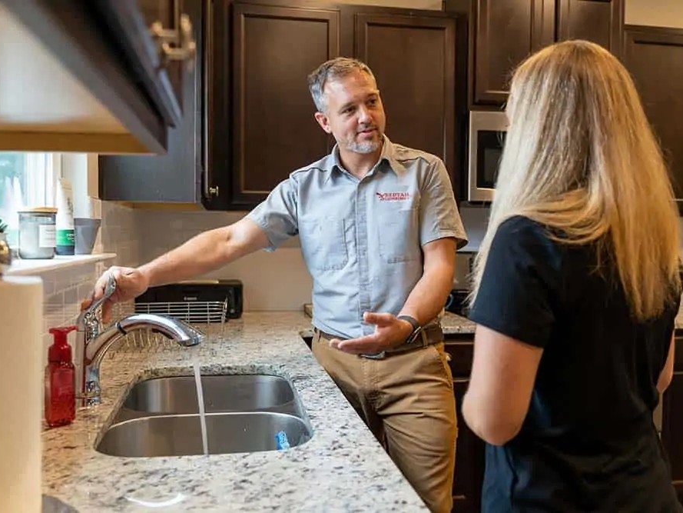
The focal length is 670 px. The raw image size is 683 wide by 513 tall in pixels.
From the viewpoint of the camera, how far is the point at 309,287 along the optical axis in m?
3.19

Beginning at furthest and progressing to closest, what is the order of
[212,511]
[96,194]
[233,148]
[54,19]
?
[233,148], [96,194], [212,511], [54,19]

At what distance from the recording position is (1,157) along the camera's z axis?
158cm

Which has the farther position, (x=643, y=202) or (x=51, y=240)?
(x=51, y=240)

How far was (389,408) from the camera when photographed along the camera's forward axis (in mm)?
1821

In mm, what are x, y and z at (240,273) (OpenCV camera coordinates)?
(-476, 79, 3142)

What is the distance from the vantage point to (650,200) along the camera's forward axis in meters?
1.04

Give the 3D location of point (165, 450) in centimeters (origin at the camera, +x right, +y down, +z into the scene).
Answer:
(-40, 44, 154)

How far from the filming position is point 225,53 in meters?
2.68

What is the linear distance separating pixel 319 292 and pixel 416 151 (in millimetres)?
515

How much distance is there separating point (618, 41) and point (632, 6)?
0.71 m

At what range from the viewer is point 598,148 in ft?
3.36

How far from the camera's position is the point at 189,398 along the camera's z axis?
1.81 m

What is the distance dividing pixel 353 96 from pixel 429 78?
3.15ft

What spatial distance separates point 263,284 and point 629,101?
229 centimetres

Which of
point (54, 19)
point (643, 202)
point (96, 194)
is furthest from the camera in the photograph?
point (96, 194)

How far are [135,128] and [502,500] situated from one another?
2.78 ft

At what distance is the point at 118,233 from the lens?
2479 millimetres

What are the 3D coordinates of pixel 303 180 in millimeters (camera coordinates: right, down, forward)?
(-114, -230, 2021)

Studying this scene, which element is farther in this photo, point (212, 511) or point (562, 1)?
point (562, 1)

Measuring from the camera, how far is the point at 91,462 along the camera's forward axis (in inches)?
41.0

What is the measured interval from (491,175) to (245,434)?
169cm

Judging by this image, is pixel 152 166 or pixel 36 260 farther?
pixel 152 166
